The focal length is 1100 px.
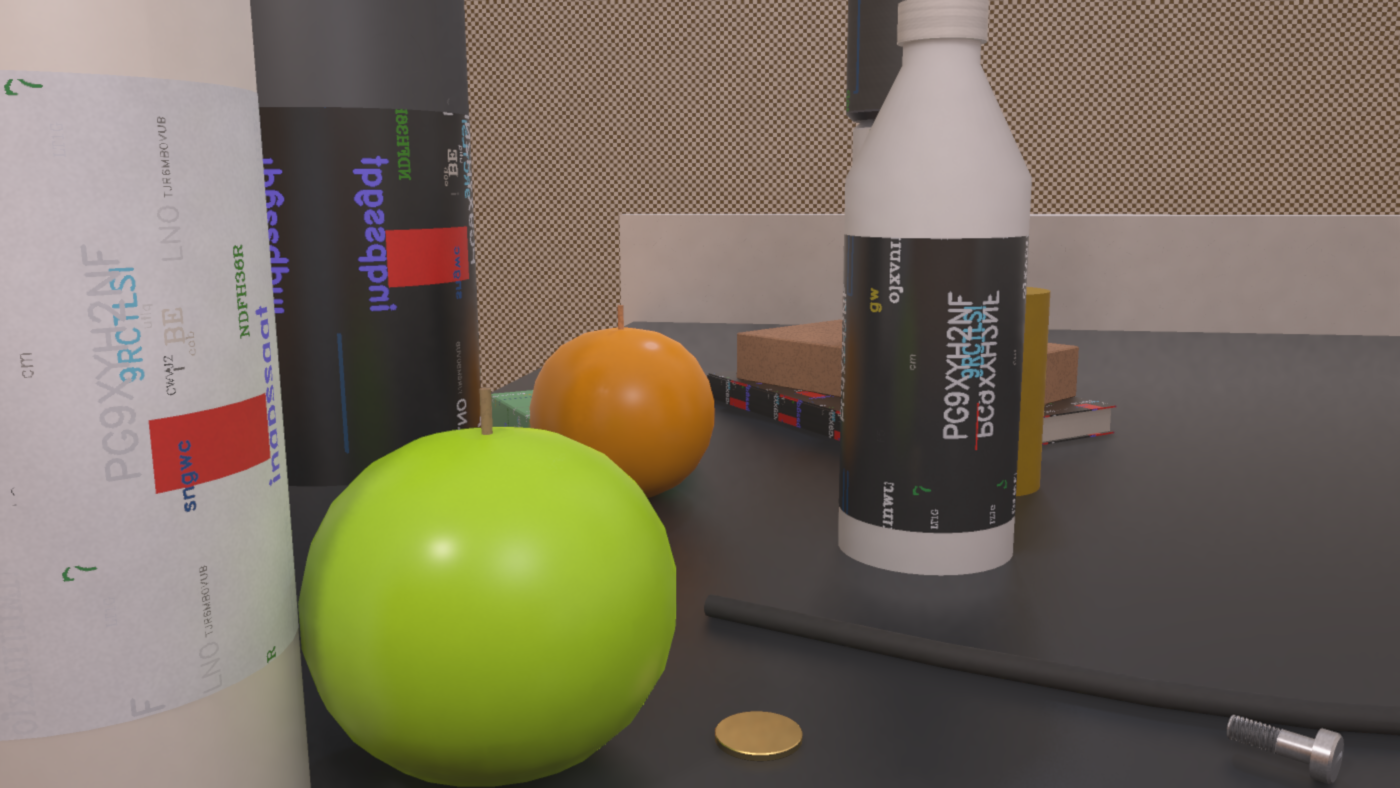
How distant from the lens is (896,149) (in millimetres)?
362

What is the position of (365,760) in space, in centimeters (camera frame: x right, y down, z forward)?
(-7.8, 8.6, 25.8)

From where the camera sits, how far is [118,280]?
0.599ft

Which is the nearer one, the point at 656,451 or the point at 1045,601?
the point at 1045,601

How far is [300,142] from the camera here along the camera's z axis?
1.065ft

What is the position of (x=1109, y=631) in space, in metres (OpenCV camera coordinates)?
(0.123, 0.071, 0.330)

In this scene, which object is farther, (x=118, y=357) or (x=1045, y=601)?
(x=1045, y=601)

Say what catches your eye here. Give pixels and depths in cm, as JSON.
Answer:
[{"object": "bottle", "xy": [934, 310], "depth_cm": 36.1}, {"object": "coin", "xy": [758, 736], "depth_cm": 26.4}]

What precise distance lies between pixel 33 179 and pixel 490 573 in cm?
10.2

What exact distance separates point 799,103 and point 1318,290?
1858 millimetres

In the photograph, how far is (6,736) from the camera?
18.7 centimetres

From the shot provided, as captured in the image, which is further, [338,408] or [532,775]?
[338,408]

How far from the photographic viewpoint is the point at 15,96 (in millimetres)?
171

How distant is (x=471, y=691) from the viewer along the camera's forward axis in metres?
0.21

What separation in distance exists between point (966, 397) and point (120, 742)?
10.41 inches

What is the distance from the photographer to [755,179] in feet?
8.99

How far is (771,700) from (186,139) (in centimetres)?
19.0

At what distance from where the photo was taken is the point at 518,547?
0.711ft
